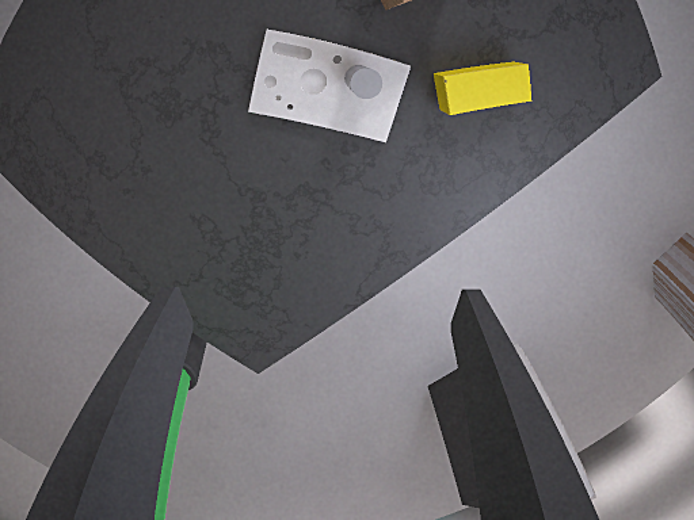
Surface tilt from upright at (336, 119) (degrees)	90 degrees
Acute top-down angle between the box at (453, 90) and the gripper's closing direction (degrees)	15 degrees
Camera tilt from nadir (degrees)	34 degrees
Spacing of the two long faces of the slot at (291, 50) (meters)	0.01 metres
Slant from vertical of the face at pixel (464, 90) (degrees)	90 degrees
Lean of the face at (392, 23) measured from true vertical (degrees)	90 degrees
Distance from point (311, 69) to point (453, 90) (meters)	0.13 metres
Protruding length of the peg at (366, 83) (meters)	0.05 metres
